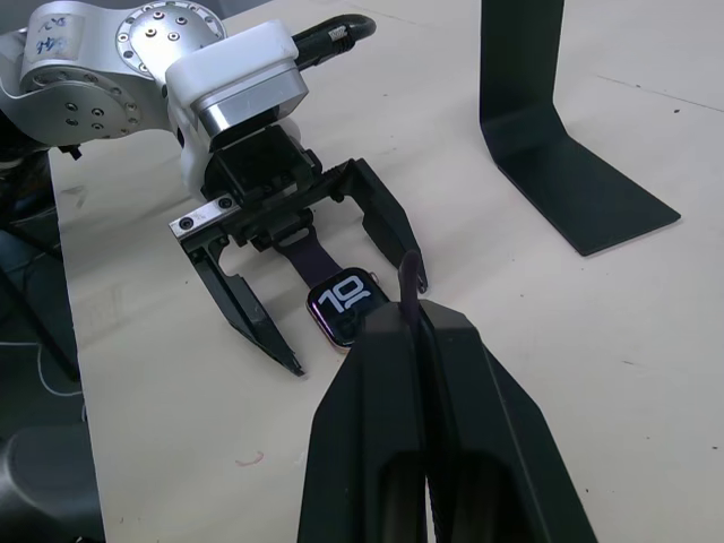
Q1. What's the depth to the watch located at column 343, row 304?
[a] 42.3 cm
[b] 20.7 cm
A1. b

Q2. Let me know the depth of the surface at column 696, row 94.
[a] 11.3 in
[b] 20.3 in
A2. a

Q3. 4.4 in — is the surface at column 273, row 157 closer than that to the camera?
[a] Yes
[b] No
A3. b

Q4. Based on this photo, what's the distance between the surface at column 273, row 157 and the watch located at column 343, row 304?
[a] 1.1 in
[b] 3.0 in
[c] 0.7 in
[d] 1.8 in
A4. b

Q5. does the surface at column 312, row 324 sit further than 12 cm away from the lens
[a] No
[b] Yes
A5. b

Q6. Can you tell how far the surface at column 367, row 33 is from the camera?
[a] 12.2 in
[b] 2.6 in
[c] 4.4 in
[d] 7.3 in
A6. d

